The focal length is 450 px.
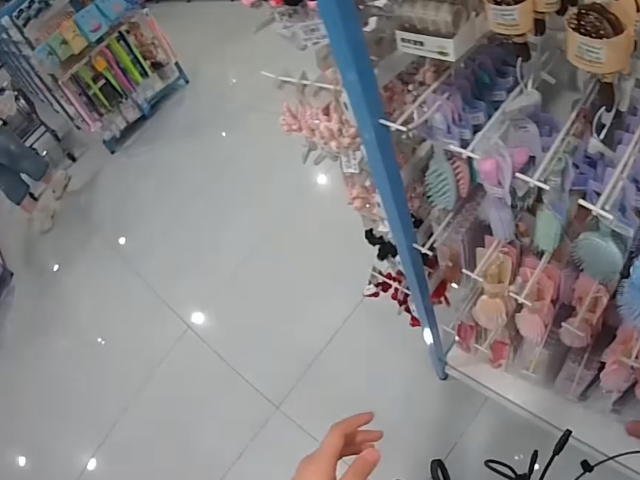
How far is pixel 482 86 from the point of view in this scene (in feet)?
2.26

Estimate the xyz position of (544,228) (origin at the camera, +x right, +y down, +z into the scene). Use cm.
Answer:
(34.5, -2.3, 63.2)

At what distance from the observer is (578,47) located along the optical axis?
339 mm

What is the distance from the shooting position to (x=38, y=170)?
2494 millimetres

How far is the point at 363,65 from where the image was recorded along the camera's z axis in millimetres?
510

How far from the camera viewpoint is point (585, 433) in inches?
40.64

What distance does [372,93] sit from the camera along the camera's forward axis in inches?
21.52

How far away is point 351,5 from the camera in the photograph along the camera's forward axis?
0.46 m

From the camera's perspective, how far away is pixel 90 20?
7.817 ft

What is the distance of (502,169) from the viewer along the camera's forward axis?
582 mm
